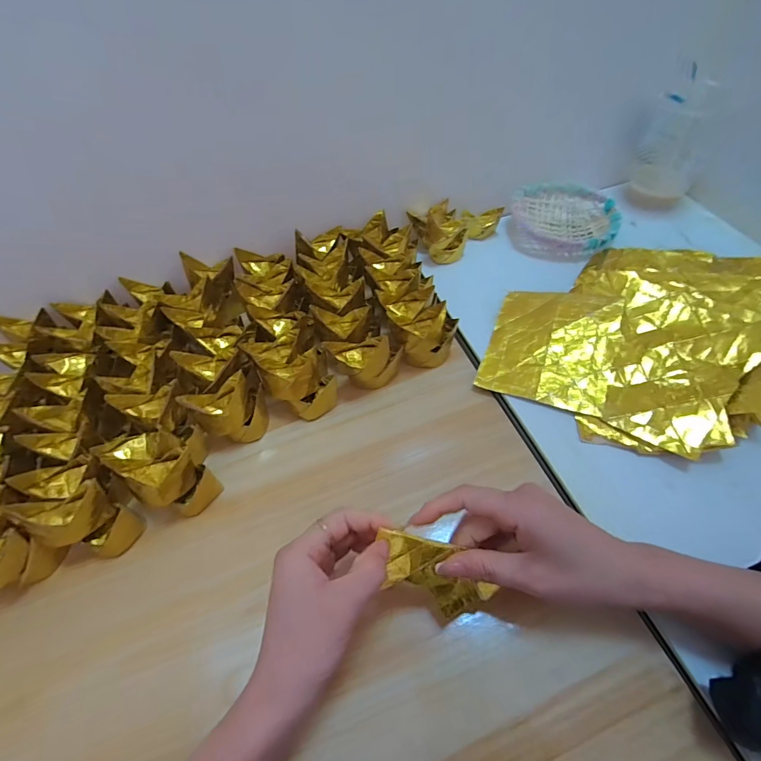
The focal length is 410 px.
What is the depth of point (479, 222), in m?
0.507
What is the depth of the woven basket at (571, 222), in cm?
51.3
